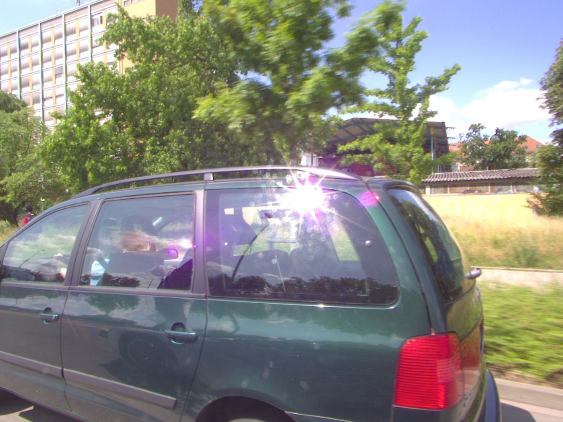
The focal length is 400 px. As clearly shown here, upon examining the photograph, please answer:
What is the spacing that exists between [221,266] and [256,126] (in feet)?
8.78

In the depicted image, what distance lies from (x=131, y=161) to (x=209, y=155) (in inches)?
136

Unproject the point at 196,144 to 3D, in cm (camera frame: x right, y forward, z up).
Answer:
(-358, 1645, 269)

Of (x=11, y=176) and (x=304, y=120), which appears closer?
(x=304, y=120)

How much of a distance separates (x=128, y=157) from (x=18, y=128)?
1225cm

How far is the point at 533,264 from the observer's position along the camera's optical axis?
925 cm

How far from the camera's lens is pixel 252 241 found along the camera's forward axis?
6.29 feet

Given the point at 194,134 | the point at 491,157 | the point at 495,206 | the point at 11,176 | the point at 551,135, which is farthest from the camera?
the point at 491,157

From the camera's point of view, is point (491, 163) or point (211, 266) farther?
point (491, 163)

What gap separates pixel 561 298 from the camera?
4.28m

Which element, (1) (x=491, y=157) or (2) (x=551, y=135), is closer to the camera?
(2) (x=551, y=135)

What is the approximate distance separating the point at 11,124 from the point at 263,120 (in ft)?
80.7

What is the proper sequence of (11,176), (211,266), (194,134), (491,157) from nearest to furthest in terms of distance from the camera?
(211,266) → (194,134) → (11,176) → (491,157)

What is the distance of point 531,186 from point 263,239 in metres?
24.4

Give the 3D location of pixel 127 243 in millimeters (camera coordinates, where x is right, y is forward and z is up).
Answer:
(-1075, 2669, -219)

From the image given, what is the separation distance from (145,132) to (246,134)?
16.0 meters

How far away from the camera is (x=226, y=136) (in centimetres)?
1667

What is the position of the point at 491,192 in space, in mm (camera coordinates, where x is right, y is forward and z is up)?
(11582, 23022, 967)

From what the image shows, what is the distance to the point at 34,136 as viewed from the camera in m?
27.2

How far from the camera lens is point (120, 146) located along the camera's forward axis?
51.0ft

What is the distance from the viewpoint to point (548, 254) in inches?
371

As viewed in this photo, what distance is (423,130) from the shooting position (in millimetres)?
14259

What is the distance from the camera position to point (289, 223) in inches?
80.4
